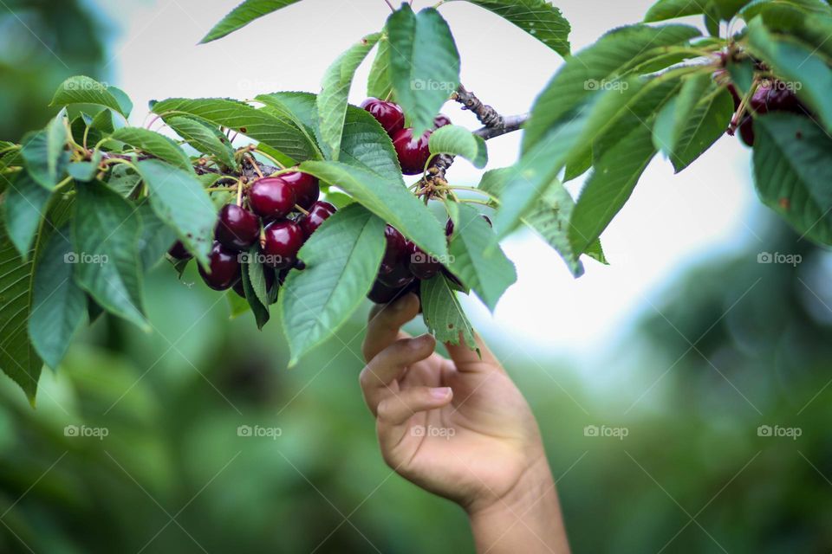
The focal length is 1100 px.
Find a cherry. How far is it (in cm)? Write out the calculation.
Position in the image: (272, 197)
Edges: (249, 197), (295, 197)
Size in pixels = 295 - 249 = 46 px
Real size ≈ 2.4 cm
Distance from the camera = focal length * real size / size in pixels = 1100 * 2.4 / 46 = 57.4 cm
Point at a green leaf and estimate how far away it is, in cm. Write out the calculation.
Position in the image: (595, 73)
Edges: (524, 126), (689, 26)
Size in pixels = sqrt((689 - 524)^2 + (126 - 26)^2) = 193 px
Real size ≈ 9.0 cm
Distance from the camera = focal length * real size / size in pixels = 1100 * 9.0 / 193 = 51.3 cm
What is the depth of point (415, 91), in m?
0.536
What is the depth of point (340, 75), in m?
0.593
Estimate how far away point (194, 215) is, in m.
0.505
